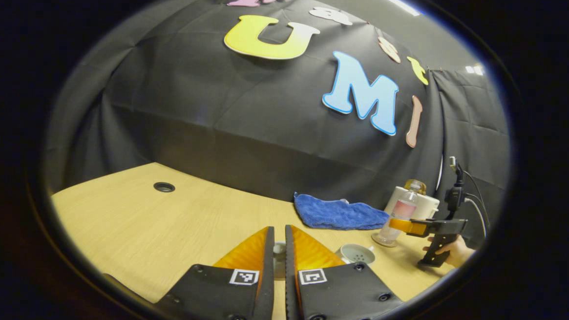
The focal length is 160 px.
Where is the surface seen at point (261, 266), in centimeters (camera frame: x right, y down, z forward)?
(-1.2, 6.8, 6.7)

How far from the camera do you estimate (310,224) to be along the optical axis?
0.354m

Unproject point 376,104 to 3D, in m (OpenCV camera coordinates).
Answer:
(0.392, -0.266, 0.538)

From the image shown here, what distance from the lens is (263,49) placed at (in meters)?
0.409

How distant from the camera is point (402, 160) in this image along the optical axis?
62.3 centimetres

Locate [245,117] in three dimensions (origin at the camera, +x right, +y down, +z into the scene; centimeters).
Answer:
(-11.6, -14.6, 43.9)

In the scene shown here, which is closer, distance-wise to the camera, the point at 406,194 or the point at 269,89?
the point at 406,194

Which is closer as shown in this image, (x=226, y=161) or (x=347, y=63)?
(x=226, y=161)

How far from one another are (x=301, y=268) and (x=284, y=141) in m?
0.433

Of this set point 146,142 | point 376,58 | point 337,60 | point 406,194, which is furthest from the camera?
point 376,58

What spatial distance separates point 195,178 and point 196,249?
0.340 m

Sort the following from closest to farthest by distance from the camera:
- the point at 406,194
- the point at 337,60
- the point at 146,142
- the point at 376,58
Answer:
the point at 406,194, the point at 146,142, the point at 337,60, the point at 376,58

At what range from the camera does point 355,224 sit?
39.1 cm

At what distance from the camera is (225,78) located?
40.2 cm

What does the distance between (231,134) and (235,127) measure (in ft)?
0.090

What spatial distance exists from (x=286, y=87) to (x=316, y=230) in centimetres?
48.2

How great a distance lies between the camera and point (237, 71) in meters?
0.407

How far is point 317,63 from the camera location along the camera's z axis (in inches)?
18.35

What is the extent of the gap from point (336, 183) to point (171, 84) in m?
0.705

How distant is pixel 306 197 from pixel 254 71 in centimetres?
49.8

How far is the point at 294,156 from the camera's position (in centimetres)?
49.5

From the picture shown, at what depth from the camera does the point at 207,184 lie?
435mm

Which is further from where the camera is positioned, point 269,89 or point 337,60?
point 337,60
